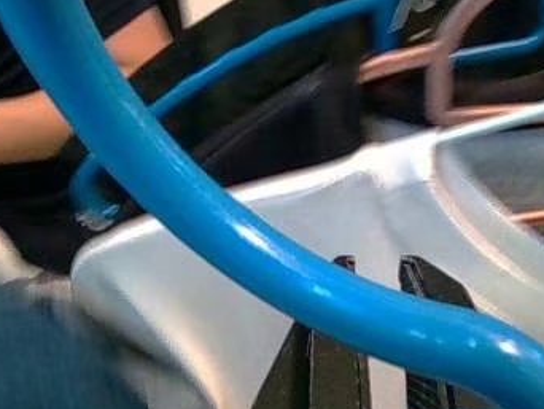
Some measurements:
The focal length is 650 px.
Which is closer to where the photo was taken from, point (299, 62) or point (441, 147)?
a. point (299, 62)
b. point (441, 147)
b

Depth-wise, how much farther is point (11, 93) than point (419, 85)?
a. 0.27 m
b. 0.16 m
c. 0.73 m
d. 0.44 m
d

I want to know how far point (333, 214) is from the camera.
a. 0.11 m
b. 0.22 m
b

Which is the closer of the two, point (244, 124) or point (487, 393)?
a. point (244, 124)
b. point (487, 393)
b

